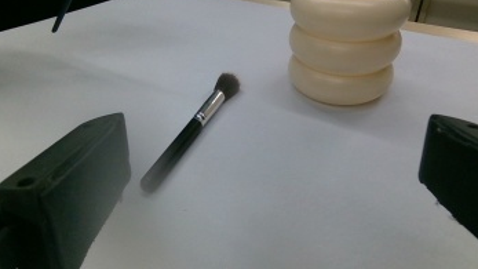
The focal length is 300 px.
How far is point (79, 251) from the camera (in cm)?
6.5
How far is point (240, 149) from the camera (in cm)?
24.2
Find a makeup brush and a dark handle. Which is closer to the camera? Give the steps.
Makeup brush: at (227, 86), depth ≈ 29.9 cm
Dark handle: at (164, 164), depth ≈ 22.3 cm
Comparison: 22.3 < 29.9
Closer: dark handle
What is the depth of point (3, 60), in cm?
40.0
